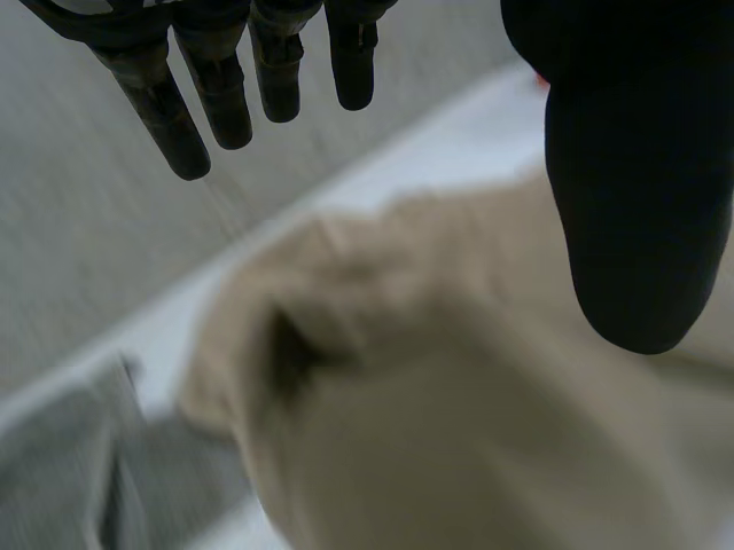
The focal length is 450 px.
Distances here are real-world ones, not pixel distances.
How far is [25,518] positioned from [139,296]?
1.490 ft

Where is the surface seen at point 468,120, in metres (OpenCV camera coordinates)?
(0.155, -0.245, 0.694)

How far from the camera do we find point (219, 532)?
24.8 cm

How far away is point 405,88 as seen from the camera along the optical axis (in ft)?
2.80

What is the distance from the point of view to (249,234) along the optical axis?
2.455 ft

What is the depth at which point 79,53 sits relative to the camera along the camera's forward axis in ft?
1.95

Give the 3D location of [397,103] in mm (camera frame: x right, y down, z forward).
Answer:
(55, -333, 852)

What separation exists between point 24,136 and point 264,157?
0.32 meters

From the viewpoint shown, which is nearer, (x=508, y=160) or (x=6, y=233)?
(x=508, y=160)

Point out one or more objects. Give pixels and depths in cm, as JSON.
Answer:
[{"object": "grey towel", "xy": [57, 482], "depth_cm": 29.2}]

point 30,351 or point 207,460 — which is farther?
point 30,351

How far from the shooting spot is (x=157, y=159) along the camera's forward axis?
0.67m

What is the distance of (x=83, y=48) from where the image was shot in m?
0.59

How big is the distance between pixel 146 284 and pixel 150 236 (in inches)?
2.97

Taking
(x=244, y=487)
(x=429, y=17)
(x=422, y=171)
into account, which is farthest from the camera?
(x=429, y=17)

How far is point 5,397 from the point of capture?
0.63m

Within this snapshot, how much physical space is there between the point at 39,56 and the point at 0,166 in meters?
0.15

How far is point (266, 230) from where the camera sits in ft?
2.37
